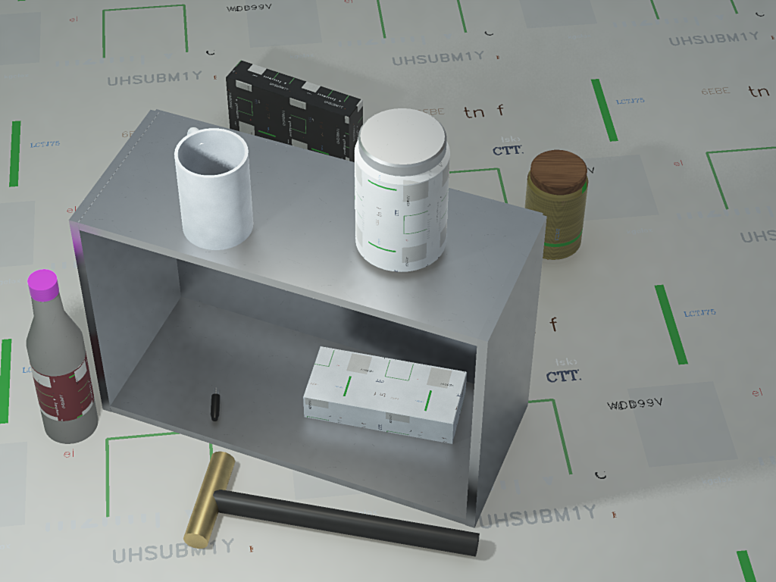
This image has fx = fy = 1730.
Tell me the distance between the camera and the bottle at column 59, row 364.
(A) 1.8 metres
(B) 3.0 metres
(A)
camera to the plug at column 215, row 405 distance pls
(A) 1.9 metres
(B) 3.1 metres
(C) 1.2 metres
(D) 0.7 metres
(A)
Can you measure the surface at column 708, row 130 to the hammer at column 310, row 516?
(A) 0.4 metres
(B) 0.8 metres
(B)
